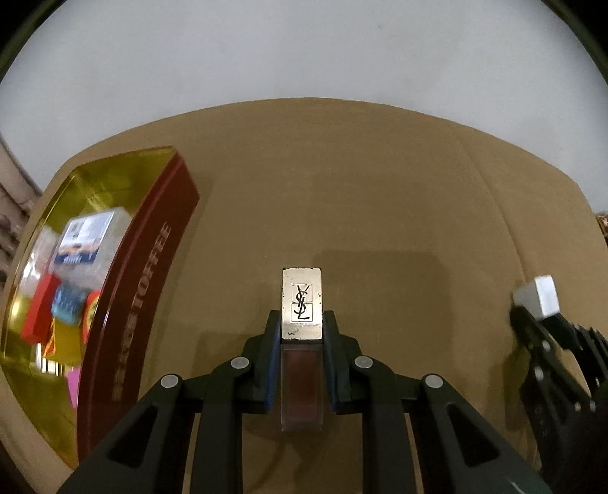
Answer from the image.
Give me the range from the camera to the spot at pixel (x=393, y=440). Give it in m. 0.041
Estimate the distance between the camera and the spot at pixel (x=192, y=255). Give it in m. 0.161
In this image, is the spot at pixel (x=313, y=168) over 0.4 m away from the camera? No
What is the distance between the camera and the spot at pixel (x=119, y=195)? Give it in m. 0.193
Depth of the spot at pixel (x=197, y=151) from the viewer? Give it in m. 0.225
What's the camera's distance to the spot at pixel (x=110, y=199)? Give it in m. 0.194
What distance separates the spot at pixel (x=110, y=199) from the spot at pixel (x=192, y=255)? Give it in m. 0.154
